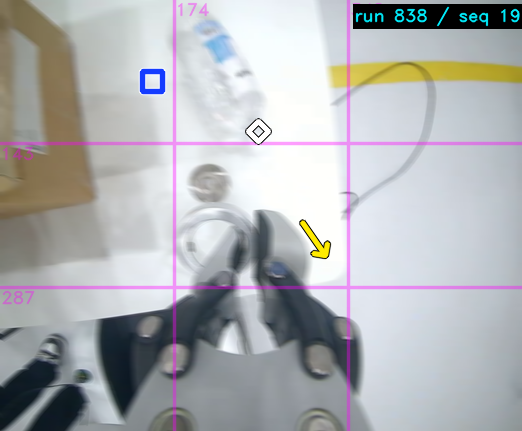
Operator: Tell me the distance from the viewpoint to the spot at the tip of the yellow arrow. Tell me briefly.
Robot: Roughly 32.5 cm.
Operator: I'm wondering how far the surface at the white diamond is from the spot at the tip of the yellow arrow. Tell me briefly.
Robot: I'd say 22.1 cm.
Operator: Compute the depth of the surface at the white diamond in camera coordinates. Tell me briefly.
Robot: Its depth is about 29.0 cm.
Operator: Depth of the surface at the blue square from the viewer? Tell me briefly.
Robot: Roughly 27.2 cm from the viewpoint.
